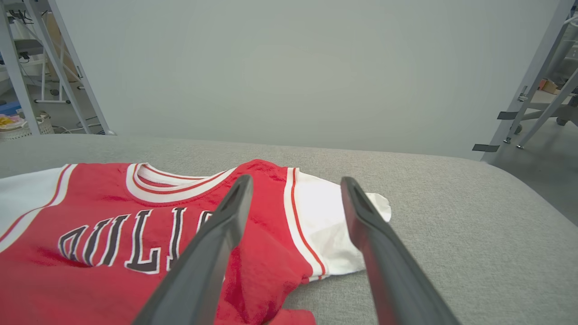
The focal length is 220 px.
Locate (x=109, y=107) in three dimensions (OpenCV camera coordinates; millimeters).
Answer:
(-578, -179, 700)

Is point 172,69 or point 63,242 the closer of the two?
point 63,242

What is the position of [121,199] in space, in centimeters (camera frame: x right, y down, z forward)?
(-19.3, 4.2, 25.2)

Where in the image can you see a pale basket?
[18,128]

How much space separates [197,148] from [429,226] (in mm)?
363

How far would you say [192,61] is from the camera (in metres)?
0.573

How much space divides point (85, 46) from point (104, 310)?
768 millimetres

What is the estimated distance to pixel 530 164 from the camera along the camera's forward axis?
1.079 meters

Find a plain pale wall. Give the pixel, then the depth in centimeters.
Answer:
[293, 67], 54.1 centimeters

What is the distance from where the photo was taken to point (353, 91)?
1.806 feet

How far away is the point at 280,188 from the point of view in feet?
0.871

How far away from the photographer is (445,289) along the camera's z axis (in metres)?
0.182

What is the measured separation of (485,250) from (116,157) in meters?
0.512

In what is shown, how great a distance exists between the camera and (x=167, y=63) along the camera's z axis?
1.927 ft

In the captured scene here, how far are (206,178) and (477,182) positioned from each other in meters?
0.392

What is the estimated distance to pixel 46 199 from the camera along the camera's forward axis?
0.249m

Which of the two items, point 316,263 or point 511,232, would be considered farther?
point 511,232

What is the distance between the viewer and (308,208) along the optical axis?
0.245 metres
